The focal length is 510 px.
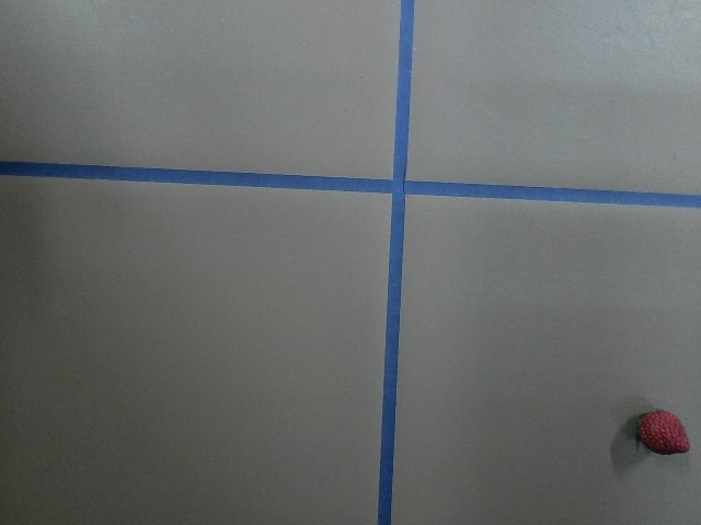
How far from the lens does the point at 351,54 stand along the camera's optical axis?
370 mm

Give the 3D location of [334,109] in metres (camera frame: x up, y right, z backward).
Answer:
(0.113, -0.012, -0.371)

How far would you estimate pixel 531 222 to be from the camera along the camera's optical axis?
14.85 inches

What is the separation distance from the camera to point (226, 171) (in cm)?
37.0

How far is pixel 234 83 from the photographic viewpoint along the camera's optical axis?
1.208ft

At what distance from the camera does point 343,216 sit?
0.373 metres

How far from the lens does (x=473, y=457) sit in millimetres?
380

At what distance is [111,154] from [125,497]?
25.0cm

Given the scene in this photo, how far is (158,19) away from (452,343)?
0.319m

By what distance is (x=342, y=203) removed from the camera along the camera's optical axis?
37.3 cm

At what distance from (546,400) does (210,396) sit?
24.8 cm

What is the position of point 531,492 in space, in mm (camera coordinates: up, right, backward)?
(-171, 136, -382)

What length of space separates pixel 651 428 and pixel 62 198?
17.80 inches

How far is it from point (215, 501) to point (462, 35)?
387 mm

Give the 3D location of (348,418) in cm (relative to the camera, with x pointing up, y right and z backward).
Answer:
(-11.3, -0.2, -37.6)

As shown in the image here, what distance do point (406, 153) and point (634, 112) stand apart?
0.173 m

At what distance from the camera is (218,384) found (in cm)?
37.3

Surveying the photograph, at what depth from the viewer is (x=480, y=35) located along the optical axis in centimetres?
37.2
